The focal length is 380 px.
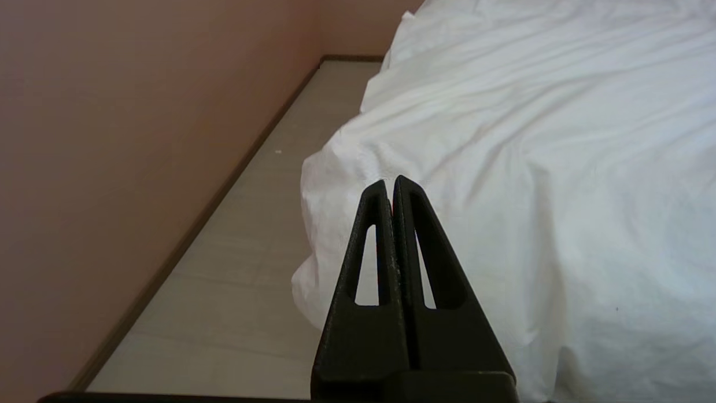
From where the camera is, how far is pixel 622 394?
0.392 m

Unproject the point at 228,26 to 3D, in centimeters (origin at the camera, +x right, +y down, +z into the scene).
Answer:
(-47.2, -64.2, 138.2)

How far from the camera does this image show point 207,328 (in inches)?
38.88

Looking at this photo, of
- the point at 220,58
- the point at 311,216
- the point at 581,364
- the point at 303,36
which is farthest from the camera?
the point at 303,36

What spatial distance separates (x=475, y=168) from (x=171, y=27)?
103.2cm

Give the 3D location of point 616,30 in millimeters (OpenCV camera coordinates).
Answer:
(565, -372, 809)

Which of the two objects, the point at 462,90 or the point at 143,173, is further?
the point at 143,173

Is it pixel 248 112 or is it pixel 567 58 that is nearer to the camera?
pixel 567 58

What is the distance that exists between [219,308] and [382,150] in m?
0.763

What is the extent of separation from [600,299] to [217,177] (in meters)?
1.289

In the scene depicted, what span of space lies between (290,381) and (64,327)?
0.511 meters

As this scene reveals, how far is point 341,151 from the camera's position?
0.517m

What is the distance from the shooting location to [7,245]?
2.246ft

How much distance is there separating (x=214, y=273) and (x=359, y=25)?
2009mm

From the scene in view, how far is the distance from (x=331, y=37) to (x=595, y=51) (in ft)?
7.117

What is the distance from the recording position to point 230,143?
1.472 metres

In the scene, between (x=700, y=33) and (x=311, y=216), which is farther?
(x=700, y=33)

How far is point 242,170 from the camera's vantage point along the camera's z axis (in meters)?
1.541

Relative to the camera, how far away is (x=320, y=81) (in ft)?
7.289

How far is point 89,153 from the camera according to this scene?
2.758 ft

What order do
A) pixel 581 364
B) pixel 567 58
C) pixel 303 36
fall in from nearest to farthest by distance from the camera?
pixel 581 364
pixel 567 58
pixel 303 36

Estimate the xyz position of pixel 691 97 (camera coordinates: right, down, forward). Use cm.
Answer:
(48.6, -15.1, 53.8)

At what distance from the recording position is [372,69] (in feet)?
7.681
